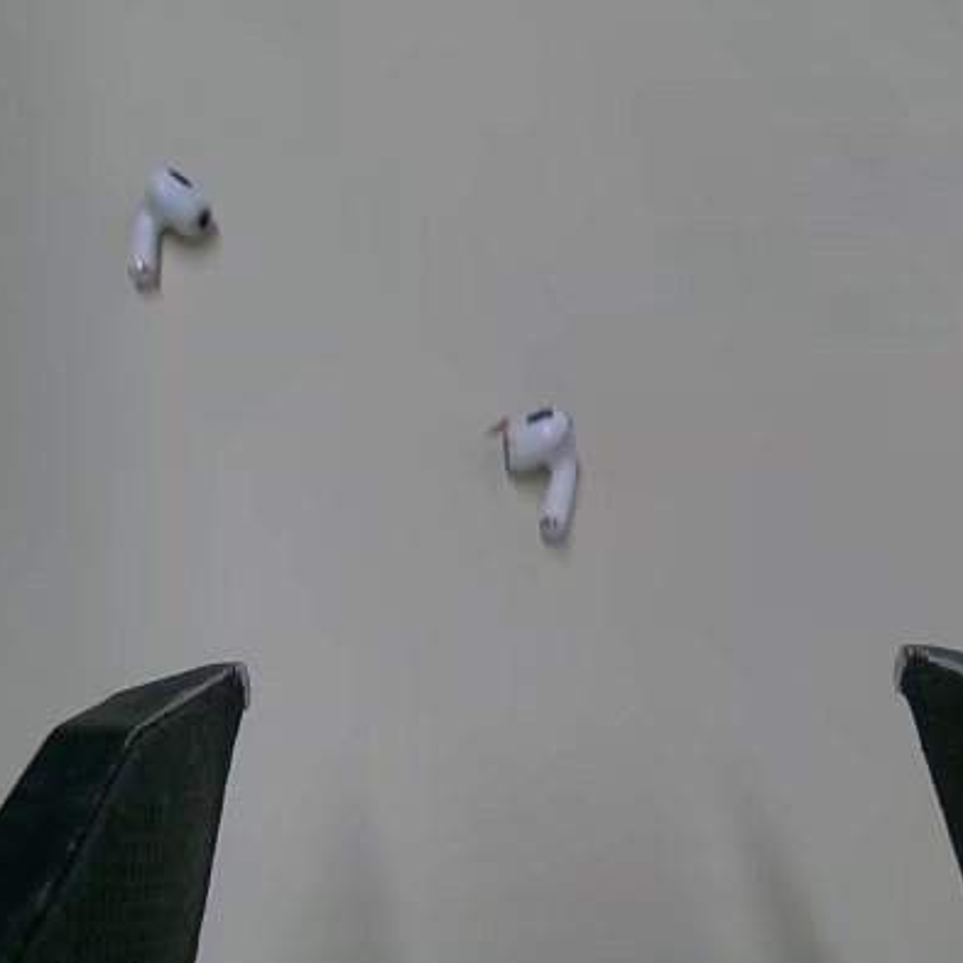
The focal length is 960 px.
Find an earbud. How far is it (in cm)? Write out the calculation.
Location: (172, 207)
Endpoints: (131, 252), (196, 189)
Size in pixels = √((196 - 131)² + (252 - 189)²) = 91 px
Actual size ≈ 2.2 cm
Depth = focal length × actual size / size in pixels = 960 × 2.2 / 91 = 23.2 cm
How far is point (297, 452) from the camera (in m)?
0.219
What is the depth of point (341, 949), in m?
0.169
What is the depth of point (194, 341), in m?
0.228
